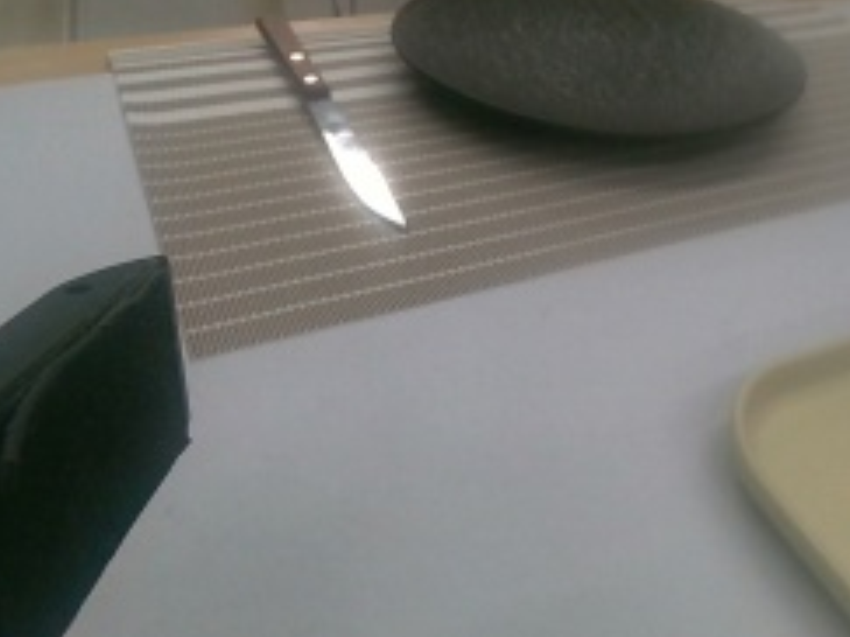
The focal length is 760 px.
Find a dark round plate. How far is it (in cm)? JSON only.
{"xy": [585, 50], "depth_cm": 41.3}
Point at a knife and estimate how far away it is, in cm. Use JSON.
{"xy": [348, 155], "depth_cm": 31.7}
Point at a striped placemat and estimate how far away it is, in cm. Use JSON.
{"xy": [529, 204], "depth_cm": 30.1}
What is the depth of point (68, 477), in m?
0.07
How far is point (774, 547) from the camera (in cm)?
18.5
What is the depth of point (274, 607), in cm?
16.7
